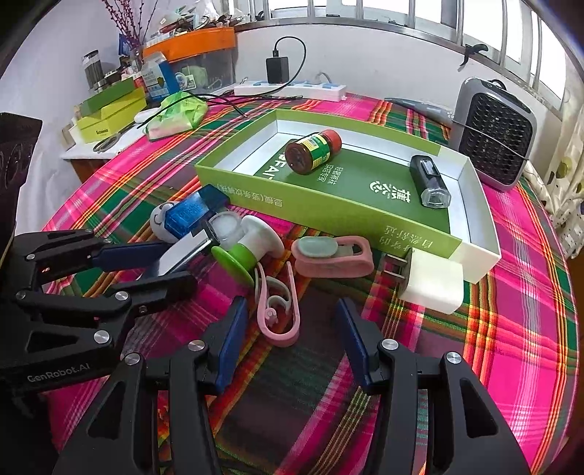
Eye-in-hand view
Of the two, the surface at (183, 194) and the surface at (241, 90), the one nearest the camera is the surface at (183, 194).
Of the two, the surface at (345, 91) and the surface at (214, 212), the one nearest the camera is the surface at (214, 212).
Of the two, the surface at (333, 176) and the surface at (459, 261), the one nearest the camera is the surface at (459, 261).
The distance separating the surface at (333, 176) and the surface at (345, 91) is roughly 341 mm.
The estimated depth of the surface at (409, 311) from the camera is 120 mm.
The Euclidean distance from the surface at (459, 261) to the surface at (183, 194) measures 239 mm.
